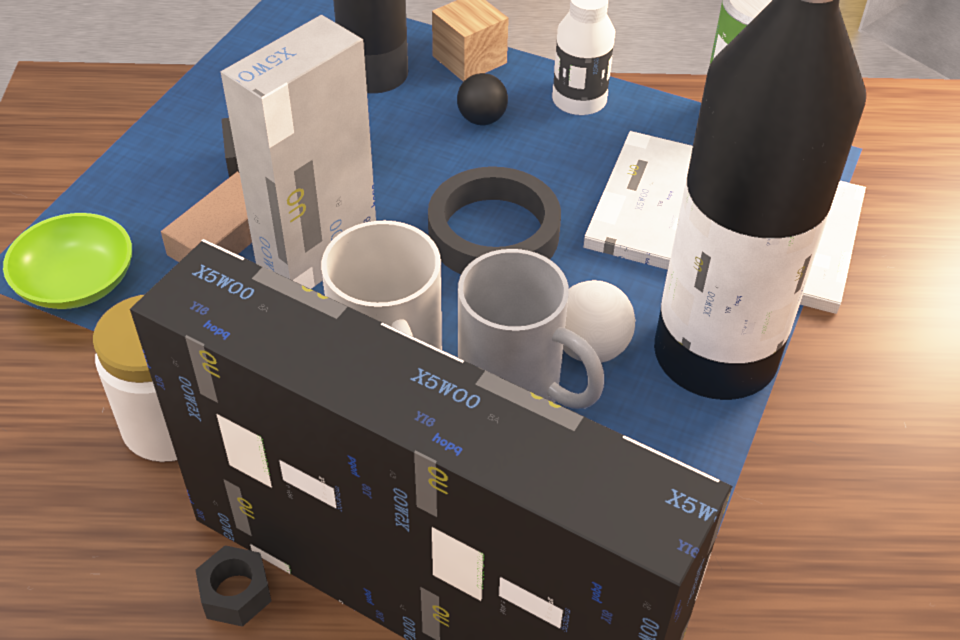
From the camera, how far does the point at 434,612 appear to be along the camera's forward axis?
634mm

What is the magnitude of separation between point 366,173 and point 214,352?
30.1 centimetres

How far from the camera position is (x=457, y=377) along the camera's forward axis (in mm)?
555

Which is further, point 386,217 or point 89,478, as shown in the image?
point 386,217

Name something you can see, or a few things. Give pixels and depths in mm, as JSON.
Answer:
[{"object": "cube", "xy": [469, 37], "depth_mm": 993}, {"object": "ball", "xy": [482, 99], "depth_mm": 955}]

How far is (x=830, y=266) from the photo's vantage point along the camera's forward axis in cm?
86.9

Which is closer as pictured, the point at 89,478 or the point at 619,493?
the point at 619,493

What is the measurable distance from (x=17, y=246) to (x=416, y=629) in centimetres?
42.3

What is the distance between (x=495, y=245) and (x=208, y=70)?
1.077 feet

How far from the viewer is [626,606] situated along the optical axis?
1.706 feet

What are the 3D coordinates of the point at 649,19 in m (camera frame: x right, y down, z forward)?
(0.322, -0.571, 2.230)

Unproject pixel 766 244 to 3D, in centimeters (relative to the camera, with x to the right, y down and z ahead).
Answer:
(16.8, -4.4, 68.7)

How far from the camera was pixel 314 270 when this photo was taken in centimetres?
85.2

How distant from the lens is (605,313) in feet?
2.557

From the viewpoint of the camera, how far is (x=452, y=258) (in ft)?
2.842

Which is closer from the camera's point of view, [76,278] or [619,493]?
[619,493]

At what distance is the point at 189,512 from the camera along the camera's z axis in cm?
73.6

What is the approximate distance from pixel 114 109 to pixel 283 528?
485 mm
